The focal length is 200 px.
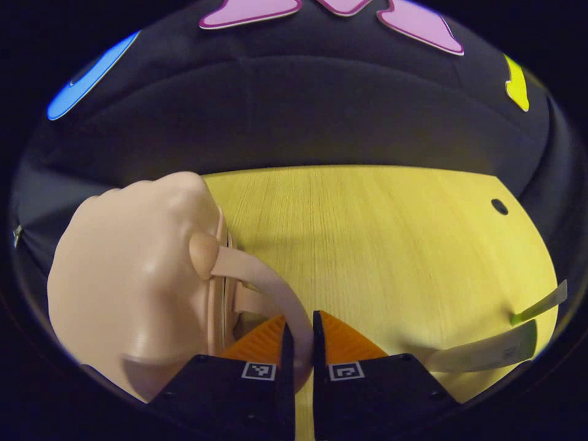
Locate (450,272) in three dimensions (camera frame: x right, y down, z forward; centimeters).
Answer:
(21.4, 8.0, 19.7)

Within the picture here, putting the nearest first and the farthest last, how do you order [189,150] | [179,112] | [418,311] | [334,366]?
[334,366]
[418,311]
[179,112]
[189,150]

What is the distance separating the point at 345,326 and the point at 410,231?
207 mm

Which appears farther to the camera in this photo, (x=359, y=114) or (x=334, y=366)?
(x=359, y=114)

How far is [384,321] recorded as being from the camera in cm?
17.2

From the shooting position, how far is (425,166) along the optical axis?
334mm

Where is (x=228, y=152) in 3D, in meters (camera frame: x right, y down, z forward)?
(-0.121, -0.139, 0.323)

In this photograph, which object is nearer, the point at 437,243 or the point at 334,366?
the point at 334,366

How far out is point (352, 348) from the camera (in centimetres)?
7.8

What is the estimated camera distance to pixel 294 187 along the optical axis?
0.322 meters

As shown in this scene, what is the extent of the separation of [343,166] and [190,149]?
0.292m

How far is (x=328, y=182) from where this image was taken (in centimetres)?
32.5

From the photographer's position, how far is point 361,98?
22.3cm

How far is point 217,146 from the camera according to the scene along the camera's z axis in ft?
1.002

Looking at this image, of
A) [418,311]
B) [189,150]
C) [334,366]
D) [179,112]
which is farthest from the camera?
[189,150]

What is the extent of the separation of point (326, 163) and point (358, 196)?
0.344 ft

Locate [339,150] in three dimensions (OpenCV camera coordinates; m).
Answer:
(0.079, -0.141, 0.323)

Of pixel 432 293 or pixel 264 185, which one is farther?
pixel 264 185

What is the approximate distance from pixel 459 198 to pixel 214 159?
487 millimetres

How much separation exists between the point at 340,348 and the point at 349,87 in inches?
12.65

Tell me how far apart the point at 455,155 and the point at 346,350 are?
44.7cm

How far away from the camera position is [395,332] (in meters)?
0.161

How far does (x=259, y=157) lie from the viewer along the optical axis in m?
0.337
